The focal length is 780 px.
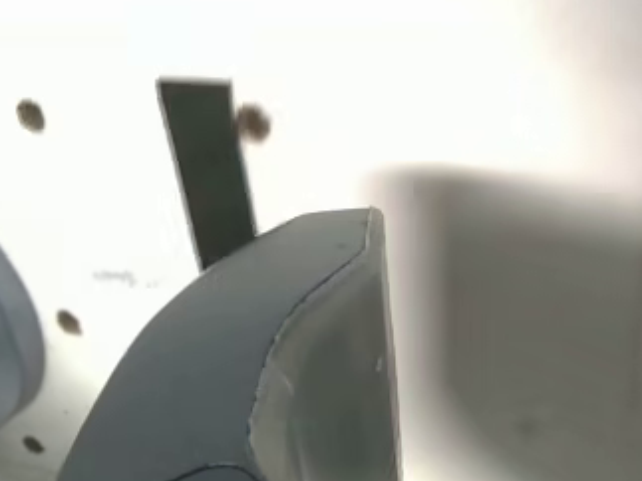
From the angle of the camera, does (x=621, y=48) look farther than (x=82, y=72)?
No

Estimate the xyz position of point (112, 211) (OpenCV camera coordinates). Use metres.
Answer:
(-0.055, -0.007, 0.211)

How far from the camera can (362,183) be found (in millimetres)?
177

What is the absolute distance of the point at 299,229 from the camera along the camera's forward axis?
116 millimetres

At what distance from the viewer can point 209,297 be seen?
0.332ft

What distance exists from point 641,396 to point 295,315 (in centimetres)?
11.5

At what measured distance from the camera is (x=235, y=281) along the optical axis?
10.4 cm

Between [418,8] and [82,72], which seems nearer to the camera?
[418,8]

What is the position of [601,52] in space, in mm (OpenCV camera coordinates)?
(52, -35, 143)

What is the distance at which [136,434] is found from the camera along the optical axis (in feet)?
0.267

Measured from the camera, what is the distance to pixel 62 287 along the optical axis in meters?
0.234

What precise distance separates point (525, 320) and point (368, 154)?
0.174 ft

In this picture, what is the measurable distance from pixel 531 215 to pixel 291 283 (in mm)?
81

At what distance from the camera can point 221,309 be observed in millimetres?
98

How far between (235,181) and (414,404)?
74 mm

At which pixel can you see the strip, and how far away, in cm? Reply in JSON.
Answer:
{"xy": [203, 169], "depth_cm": 19.3}

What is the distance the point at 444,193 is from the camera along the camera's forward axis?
0.557 ft

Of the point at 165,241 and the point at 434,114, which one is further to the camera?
the point at 165,241
